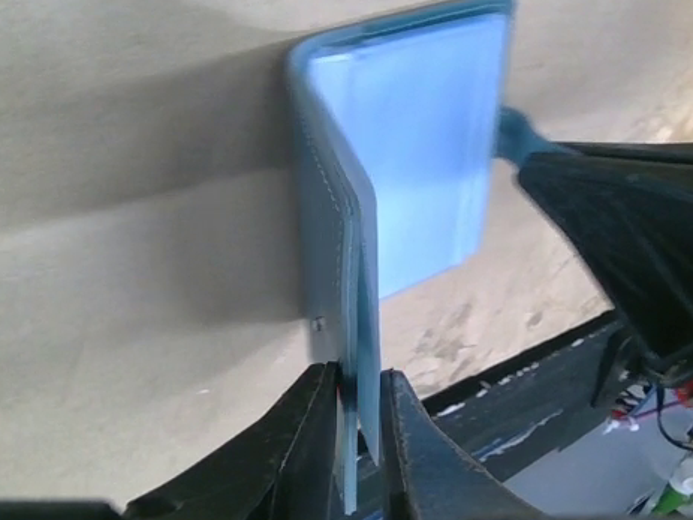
1. Compared with the surface at (454, 465), is the surface at (461, 402) closer to the camera? (Y/N)
N
2. In this photo, does the surface at (665, 132) lie less than 0.2 m from the point the shot was taken from? (Y/N)
N
3. how far apart the surface at (461, 402) and the surface at (457, 95)
Use a full sentence.
The distance of the surface at (461, 402) from the surface at (457, 95) is about 0.195 m.
4. I want to know how far the surface at (300, 462) is from the camera. Use a full sentence.
Relative to the camera, the surface at (300, 462) sits at a depth of 0.090 m.
5. How far is the surface at (503, 433) from me, looking through this camera? Use a full sentence.
The depth of the surface at (503, 433) is 0.404 m.
6. Tell me the distance between the camera and the surface at (403, 331). Use a full sentence.
Seen from the camera, the surface at (403, 331) lies at a depth of 0.281 m.
